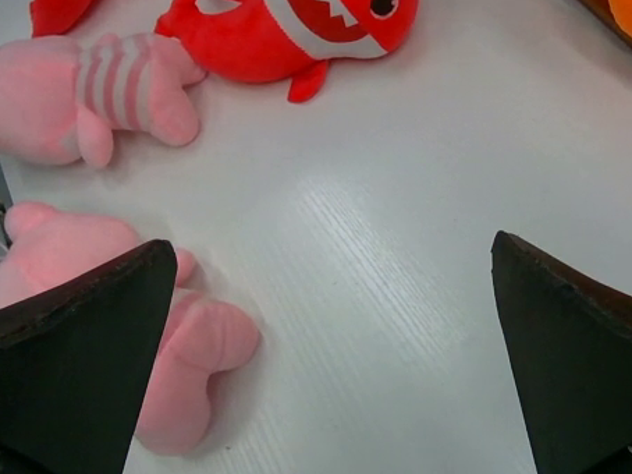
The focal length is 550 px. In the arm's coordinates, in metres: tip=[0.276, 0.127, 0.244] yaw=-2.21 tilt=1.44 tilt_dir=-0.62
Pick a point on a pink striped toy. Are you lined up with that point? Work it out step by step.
Pink striped toy: pixel (52, 98)
Where the gripper would land, going straight down: (403, 400)
Error right in the image ≈ -0.253 m
Error up in the image ≈ 0.215 m
Image right, in the arm's axes = (cos(yaw), sin(yaw)) = (cos(-2.21), sin(-2.21)) = (-0.597, -0.803)
Image up, in the arm's axes = (-sin(yaw), cos(yaw)) = (0.803, -0.597)
Move = error right × image right + error up × image up = -0.253 × (-0.597, -0.803) + 0.215 × (0.803, -0.597) = (0.324, 0.075) m
New position = tip + move = (0.276, 0.127) + (0.324, 0.075) = (0.600, 0.202) m
Distance to move = √(0.324² + 0.075²) = 0.333 m
Lined up (within 0.02 m)? 0.333 ≥ 0.02, so no
